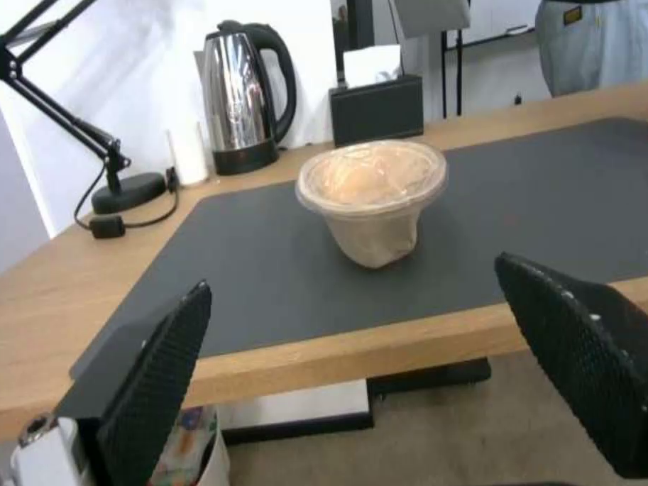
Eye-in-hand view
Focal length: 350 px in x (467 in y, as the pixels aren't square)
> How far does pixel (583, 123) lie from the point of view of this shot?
Pixel (583, 123) sits about 62.0 centimetres away.
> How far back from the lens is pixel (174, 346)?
Estimated at 9.4 centimetres.
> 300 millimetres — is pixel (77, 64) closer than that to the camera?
No.
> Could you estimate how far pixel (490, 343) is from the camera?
It's 24.9 centimetres away.
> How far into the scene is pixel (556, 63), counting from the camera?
About 116.8 centimetres from the camera.
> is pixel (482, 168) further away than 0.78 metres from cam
No.
